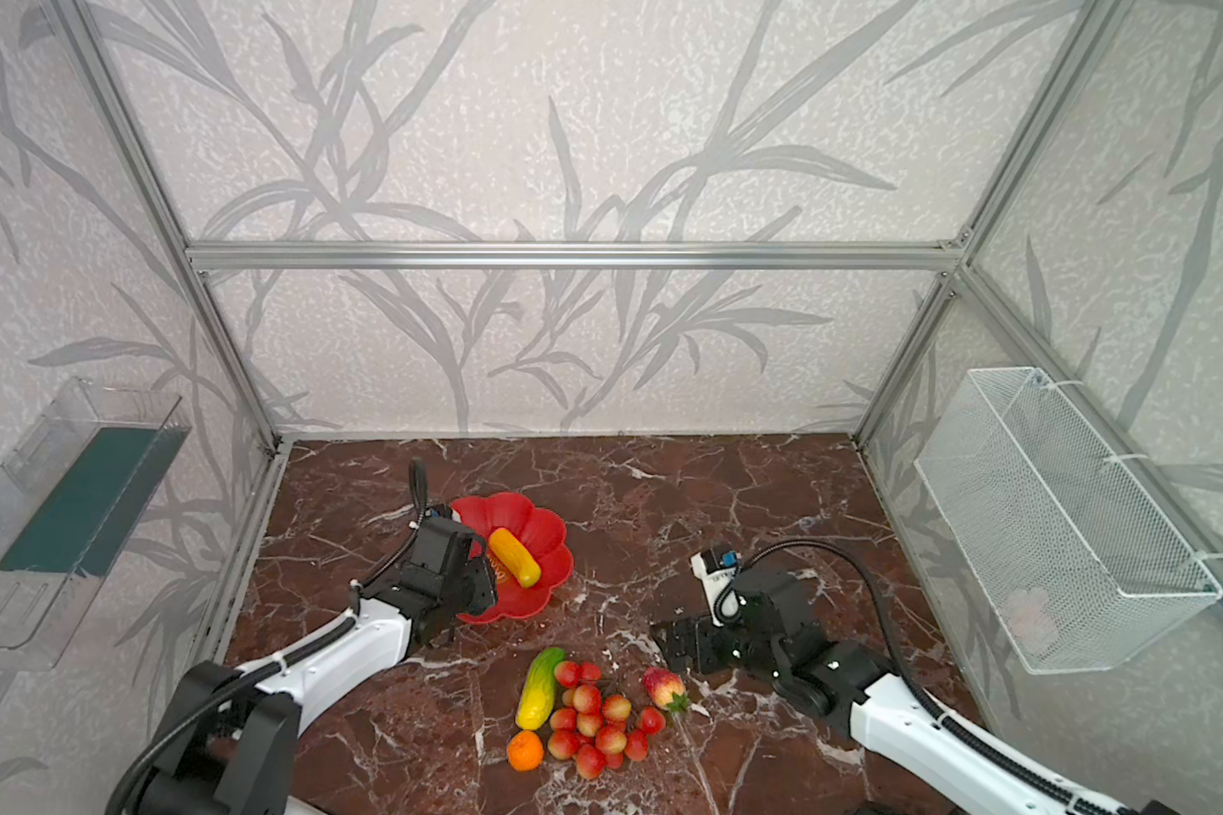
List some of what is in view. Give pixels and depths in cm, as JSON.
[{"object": "fake strawberry with green leaf", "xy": [666, 689], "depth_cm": 86.6}, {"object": "fake orange", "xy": [524, 750], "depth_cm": 81.6}]
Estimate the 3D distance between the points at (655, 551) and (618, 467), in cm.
19.8
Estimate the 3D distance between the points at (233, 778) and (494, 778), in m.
0.465
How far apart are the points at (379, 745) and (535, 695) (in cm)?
22.6
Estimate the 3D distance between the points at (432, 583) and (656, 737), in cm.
40.5
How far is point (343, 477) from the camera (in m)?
1.176
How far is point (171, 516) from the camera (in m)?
0.976
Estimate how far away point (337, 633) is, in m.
0.553
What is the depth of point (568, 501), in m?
1.144
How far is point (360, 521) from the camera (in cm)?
110.9
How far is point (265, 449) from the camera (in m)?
1.256
